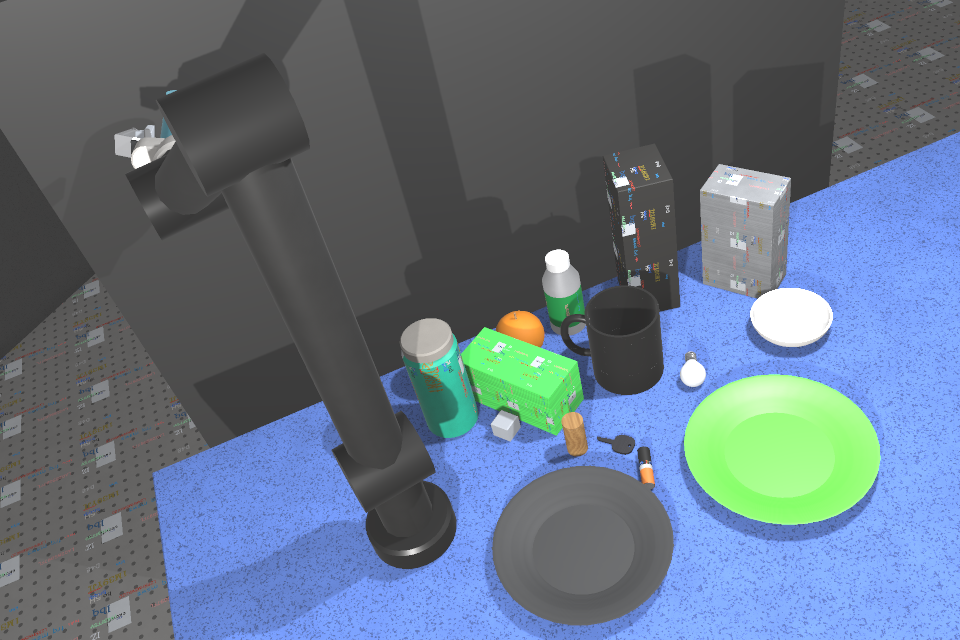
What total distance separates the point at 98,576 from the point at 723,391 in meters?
1.787

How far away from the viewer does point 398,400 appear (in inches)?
46.03

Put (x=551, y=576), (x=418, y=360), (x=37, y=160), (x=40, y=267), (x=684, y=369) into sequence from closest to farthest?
(x=551, y=576)
(x=418, y=360)
(x=684, y=369)
(x=37, y=160)
(x=40, y=267)

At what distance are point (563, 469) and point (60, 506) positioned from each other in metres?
1.887

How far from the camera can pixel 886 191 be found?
127.2cm

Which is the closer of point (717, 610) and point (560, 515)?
point (717, 610)

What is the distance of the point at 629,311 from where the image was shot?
1116 millimetres

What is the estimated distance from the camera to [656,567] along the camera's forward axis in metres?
0.914

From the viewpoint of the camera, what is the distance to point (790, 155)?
172.7 cm

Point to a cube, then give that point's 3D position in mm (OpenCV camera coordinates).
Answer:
(505,425), at (30, 126, 1073)

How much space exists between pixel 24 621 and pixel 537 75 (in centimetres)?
179.8

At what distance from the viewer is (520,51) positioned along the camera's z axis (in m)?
1.380

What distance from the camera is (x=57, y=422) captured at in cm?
265.5

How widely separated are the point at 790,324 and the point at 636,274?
201mm

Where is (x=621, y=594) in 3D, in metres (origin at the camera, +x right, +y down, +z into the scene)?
(0.142, 0.276, 0.905)

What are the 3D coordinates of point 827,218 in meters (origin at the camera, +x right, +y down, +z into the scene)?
(0.485, -0.142, 1.256)

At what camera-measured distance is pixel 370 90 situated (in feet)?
4.361

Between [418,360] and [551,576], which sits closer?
[551,576]
